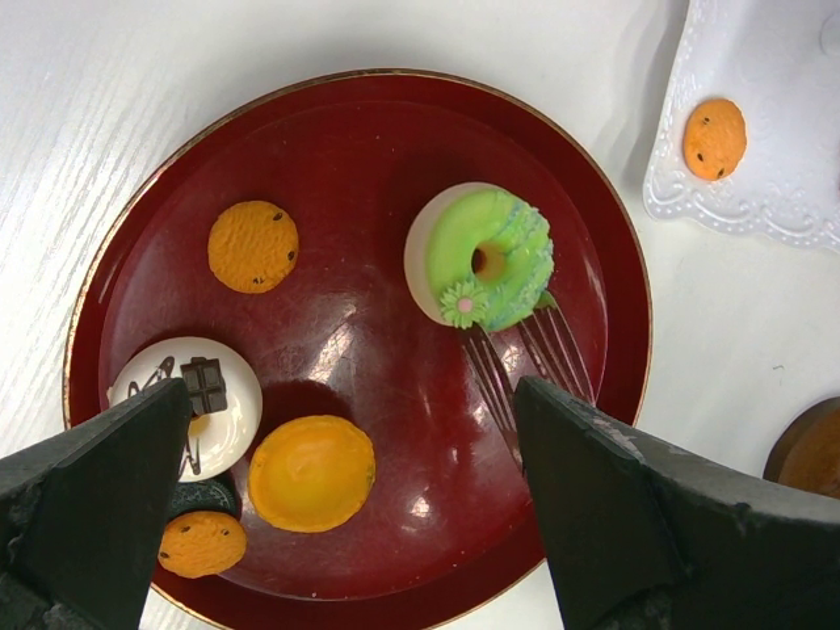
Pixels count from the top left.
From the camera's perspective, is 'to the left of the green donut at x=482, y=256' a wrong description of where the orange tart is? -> no
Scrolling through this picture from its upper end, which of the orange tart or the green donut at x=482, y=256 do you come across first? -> the green donut
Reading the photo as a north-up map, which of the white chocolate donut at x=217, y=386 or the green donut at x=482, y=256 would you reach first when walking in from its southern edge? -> the white chocolate donut
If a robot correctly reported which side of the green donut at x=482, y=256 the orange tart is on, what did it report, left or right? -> left
